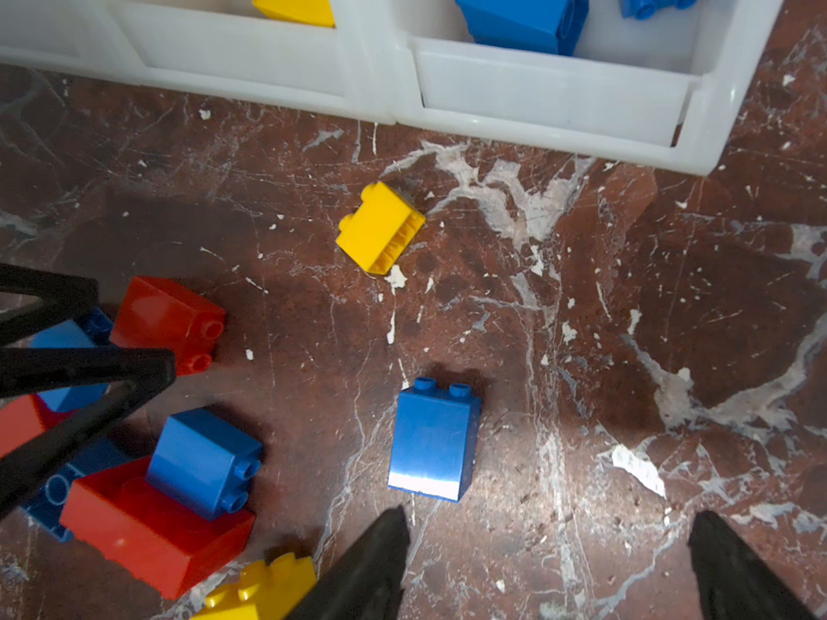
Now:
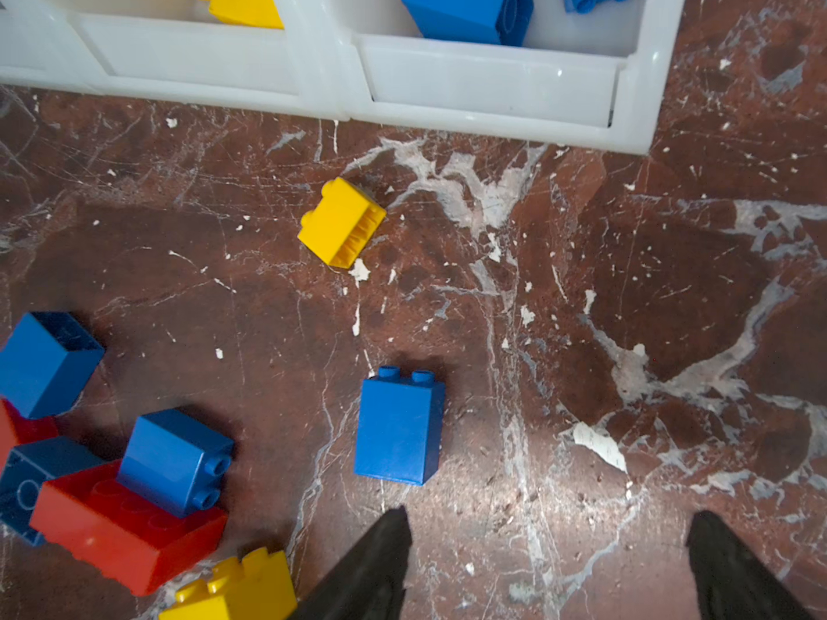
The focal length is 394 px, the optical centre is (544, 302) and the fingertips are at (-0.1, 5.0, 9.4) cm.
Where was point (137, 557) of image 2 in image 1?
[167, 561]
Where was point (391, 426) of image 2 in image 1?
[428, 440]
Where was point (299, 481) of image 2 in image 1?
[328, 488]
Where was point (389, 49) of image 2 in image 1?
[446, 54]
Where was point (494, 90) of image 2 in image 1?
[554, 103]
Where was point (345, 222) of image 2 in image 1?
[386, 228]
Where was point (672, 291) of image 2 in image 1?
[721, 316]
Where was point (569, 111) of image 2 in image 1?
[632, 128]
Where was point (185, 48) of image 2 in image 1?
[229, 42]
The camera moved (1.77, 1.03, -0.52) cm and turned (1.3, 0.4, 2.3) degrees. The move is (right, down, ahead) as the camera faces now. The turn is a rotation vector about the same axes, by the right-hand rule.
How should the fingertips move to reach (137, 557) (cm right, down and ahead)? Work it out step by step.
Same point in image 1: (167, 561)
Lens distortion: small
Corrected for the turn = (167, 561) rotated by (-1.3, -0.4, -2.3) degrees = (167, 591)
Parallax in y = 591 - 557 = 34 px
Pixels from centre = 591 - 302 = 289 px
Depth = (focal length * move down - pixels from centre * move ahead) / parallax = (394 * 1.03 - 289 * (-0.52)) / 34 = (405.82 - (-150.28)) / 34 = 556.1 / 34 = 16.4 cm
Right of the camera: about -17.0 cm
Down from the camera: about 10.0 cm
Offset = (right, down, depth) - fingertips = (-17.0, 10.0, 16.4) - (-0.1, 5.0, 9.4) = (-16.9, 5.0, 7.0) cm
Is that point where the fingertips would close? no
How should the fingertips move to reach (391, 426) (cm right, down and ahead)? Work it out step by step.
Same point in image 1: (428, 440)
Lens distortion: small
Corrected for the turn = (428, 440) rotated by (-1.3, -0.4, -2.3) degrees = (430, 455)
Parallax in x = 430 - 391 = 39 px
Pixels from centre = 430 - 544 = -114 px
Depth = (focal length * move right - pixels from centre * move ahead) / parallax = (394 * 1.77 - (-114) * (-0.52)) / 39 = (697.38 - 59.28) / 39 = 638.1 / 39 = 16.4 cm
Right of the camera: about -6.3 cm
Down from the camera: about 4.8 cm
Offset = (right, down, depth) - fingertips = (-6.3, 4.8, 16.4) - (-0.1, 5.0, 9.4) = (-6.2, -0.2, 7.0) cm
Is that point where the fingertips would close? no
